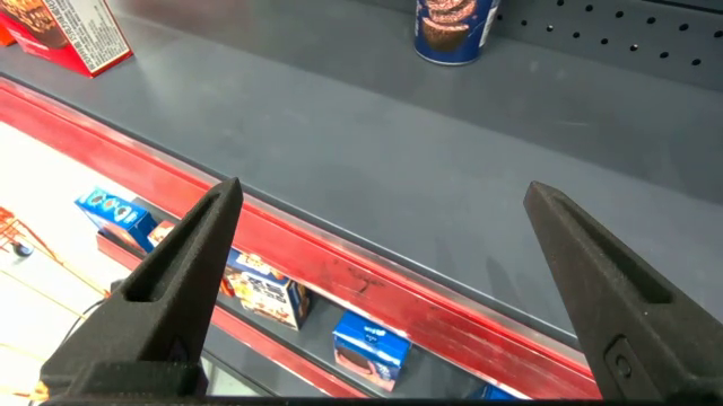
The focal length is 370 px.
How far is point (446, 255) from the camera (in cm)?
25.3
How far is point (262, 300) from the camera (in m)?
0.546
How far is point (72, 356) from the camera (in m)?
0.064
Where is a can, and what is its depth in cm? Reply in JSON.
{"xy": [453, 24], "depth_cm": 33.7}
